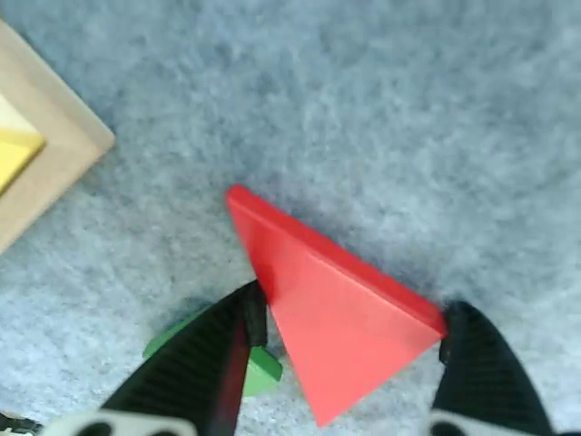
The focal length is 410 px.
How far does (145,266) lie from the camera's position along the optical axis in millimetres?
130

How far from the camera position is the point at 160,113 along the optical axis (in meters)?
0.099

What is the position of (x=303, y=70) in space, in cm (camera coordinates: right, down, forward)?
(0.1, -3.1, 8.6)

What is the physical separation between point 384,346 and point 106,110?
3.72 inches

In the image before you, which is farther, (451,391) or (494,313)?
(494,313)

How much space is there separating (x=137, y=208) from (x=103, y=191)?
1.1cm

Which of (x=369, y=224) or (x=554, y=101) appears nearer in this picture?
(x=554, y=101)

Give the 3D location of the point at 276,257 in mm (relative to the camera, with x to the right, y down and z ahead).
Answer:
(-6, 10, 104)

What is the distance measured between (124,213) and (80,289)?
0.145ft

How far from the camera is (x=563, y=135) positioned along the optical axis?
0.081m

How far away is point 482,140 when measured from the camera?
8.5 centimetres

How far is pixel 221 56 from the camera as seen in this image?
0.291 ft

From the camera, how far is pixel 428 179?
0.304ft

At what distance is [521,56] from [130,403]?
0.098 m

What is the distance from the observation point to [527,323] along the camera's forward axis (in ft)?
0.354

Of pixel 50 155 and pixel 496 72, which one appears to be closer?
pixel 496 72

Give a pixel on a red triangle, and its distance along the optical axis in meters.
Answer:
(340, 309), 0.107 meters

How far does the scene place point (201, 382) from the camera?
0.282 feet
